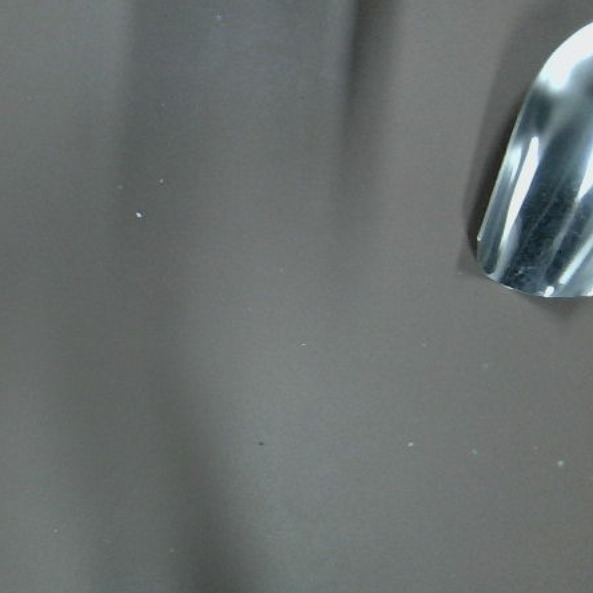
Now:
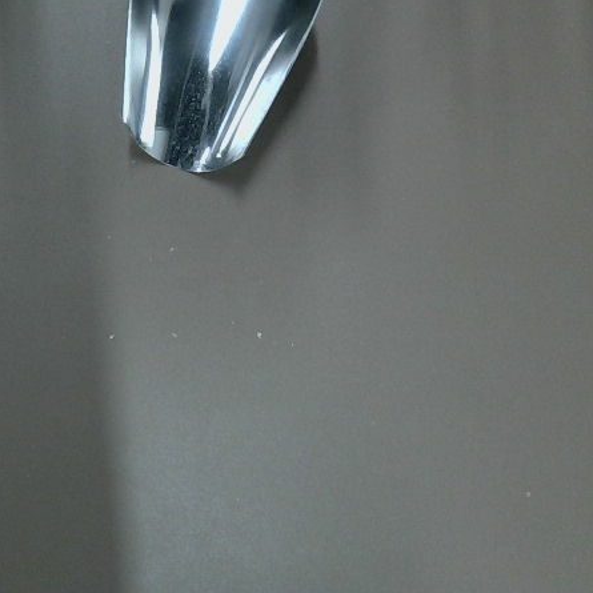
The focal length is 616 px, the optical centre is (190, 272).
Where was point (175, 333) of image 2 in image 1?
[475, 450]
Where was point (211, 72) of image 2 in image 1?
[577, 201]
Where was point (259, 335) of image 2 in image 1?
[560, 464]
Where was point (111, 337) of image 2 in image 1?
[409, 444]
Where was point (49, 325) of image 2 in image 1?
[349, 423]
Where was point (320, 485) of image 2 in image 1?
out of view
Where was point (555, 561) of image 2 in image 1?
out of view
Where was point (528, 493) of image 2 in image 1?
out of view
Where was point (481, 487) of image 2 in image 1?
out of view
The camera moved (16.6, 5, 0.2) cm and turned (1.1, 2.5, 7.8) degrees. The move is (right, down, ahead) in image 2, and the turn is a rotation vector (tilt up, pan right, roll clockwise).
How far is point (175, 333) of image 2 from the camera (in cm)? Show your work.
In image 1: (475, 450)
Lens distortion: small
With the camera's turn undone = (475, 450) rotated by (-1.1, -2.5, -7.8) degrees = (466, 421)
Parallax in x = 466 - 175 = 291 px
Pixels from centre = 466 - 190 = 276 px
Depth = (focal length * move right - pixels from centre * move ahead) / parallax = (616 * 16.6 - 276 * 0.2) / 291 = (10225.6 - 55.2) / 291 = 10170.4 / 291 = 34.9 cm
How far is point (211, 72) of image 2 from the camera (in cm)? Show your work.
In image 1: (577, 201)
Lens distortion: small
With the camera's turn undone = (577, 201) rotated by (-1.1, -2.5, -7.8) degrees = (528, 166)
Parallax in x = 528 - 211 = 317 px
Pixels from centre = 528 - 190 = 338 px
Depth = (focal length * move right - pixels from centre * move ahead) / parallax = (616 * 16.6 - 338 * 0.2) / 317 = (10225.6 - 67.6) / 317 = 10158 / 317 = 32.0 cm
